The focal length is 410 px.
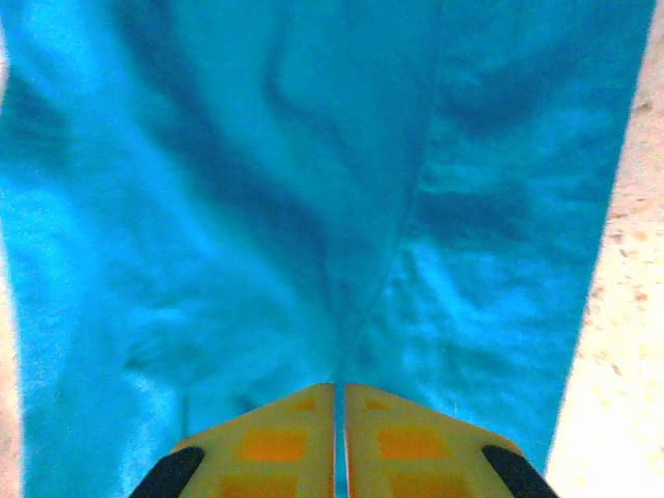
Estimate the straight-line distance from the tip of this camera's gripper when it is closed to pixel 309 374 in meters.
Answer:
0.065

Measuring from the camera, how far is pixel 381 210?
0.139 meters

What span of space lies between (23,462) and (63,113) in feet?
0.640

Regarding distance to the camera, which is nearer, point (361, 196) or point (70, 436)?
point (361, 196)

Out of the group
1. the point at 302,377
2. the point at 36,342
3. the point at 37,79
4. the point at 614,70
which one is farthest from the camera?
the point at 36,342

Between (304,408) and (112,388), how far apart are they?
157mm

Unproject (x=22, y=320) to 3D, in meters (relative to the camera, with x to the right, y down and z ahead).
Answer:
(-0.163, 0.035, 0.210)

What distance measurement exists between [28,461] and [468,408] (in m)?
0.243

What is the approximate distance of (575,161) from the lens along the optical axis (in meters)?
0.118

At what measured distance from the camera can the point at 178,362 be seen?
0.576 ft

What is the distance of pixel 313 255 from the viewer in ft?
0.492

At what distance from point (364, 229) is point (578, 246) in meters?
0.066

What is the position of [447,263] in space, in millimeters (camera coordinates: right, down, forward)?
(37, 3, 132)

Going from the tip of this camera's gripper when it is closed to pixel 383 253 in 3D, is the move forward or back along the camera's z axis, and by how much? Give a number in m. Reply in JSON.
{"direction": "forward", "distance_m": 0.047}

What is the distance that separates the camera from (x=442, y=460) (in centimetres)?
6.1

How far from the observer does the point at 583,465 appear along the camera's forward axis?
12.9 centimetres

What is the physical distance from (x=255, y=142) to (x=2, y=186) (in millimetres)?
139

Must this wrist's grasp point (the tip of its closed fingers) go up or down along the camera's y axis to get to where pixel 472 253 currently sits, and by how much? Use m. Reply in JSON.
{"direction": "up", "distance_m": 0.034}

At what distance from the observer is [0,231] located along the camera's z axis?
0.200 metres

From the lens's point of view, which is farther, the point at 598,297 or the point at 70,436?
the point at 70,436

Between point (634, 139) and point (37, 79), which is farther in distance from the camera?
point (37, 79)

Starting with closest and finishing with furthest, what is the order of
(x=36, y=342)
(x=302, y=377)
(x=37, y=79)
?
1. (x=302, y=377)
2. (x=37, y=79)
3. (x=36, y=342)

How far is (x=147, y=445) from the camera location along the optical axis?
0.620ft

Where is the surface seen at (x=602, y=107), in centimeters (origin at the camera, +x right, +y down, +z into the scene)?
(7.6, -4.1, 11.4)

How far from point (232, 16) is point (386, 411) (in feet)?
0.468

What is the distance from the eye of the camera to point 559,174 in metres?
0.120

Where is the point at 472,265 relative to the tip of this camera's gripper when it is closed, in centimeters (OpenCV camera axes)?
(4.3, -3.1, 3.6)
